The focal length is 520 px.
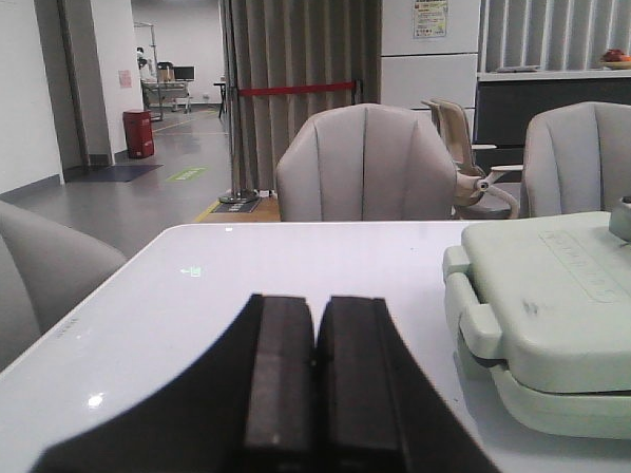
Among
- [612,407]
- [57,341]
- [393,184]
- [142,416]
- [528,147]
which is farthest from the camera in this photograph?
[393,184]

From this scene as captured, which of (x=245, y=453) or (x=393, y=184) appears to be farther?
(x=393, y=184)

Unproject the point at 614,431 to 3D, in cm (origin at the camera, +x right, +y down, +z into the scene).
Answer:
(20.1, 13.1, 35.5)

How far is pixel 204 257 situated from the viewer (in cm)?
81.3

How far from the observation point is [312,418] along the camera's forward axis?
0.267 feet

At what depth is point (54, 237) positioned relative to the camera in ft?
2.486

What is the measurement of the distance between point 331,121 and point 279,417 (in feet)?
4.903

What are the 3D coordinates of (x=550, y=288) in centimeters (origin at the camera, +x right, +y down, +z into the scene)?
(18.6, 4.1, 41.4)

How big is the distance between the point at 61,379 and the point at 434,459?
0.515m

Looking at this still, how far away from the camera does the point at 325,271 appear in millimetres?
735

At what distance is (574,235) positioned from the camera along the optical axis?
1.637 feet

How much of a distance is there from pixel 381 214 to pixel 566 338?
1.224m

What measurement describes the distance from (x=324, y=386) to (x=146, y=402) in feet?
0.093

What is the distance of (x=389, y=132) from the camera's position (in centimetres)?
151.4

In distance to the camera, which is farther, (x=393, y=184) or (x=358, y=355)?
(x=393, y=184)

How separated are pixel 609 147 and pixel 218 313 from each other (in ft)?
4.031

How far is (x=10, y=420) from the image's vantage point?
17.58 inches

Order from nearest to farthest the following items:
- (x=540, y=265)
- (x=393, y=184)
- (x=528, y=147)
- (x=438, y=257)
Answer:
(x=540, y=265) < (x=438, y=257) < (x=528, y=147) < (x=393, y=184)

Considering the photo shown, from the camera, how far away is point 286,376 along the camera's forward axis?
89 mm

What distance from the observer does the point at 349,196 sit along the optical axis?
1.580m

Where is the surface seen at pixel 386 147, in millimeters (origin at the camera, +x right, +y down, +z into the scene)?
(211, -264, 1520)

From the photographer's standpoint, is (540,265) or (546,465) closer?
(546,465)

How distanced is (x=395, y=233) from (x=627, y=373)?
0.559 meters
